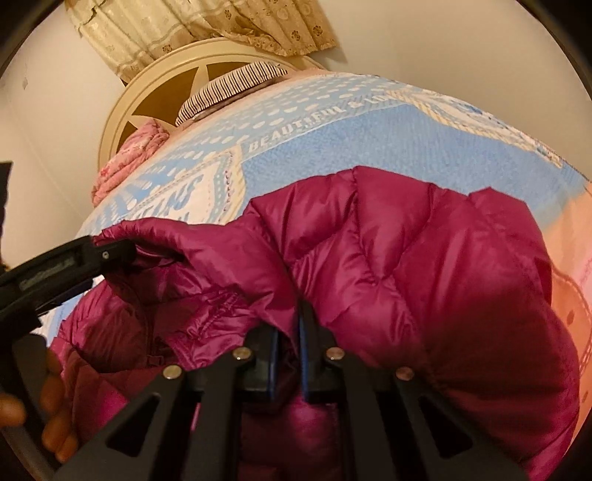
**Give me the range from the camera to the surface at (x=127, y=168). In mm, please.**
890

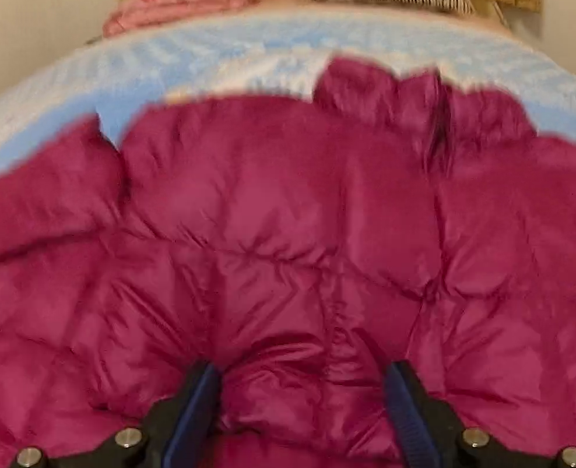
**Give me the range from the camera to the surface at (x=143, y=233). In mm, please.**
166

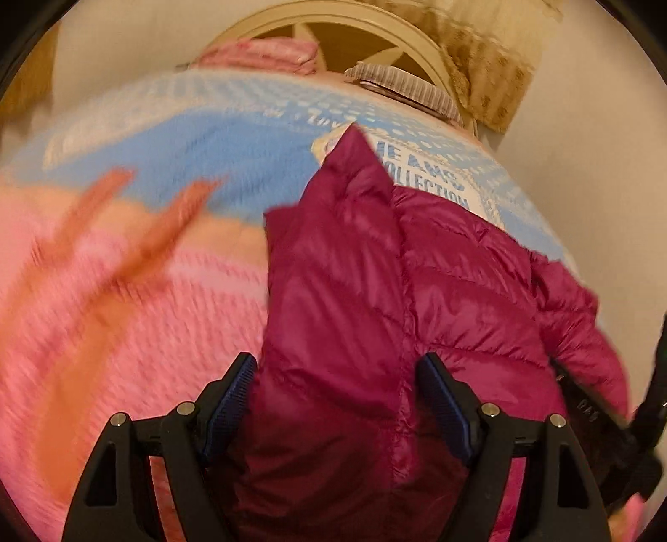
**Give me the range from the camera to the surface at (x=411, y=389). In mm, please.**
103

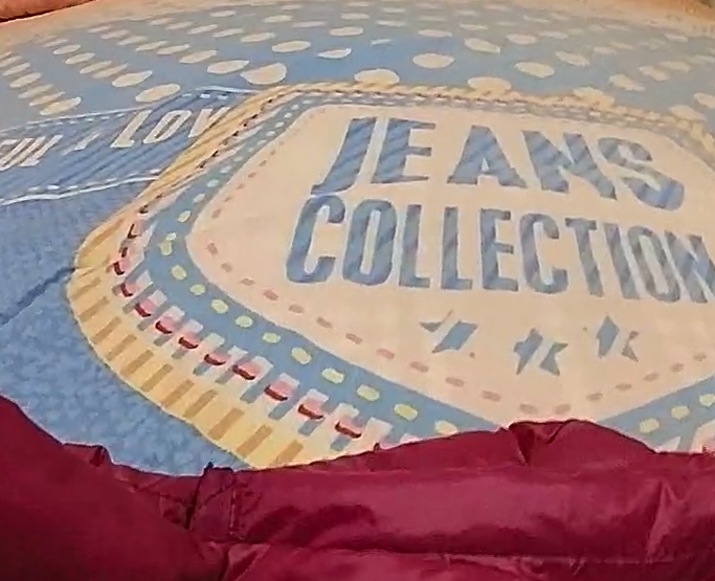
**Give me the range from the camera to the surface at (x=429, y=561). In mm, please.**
109

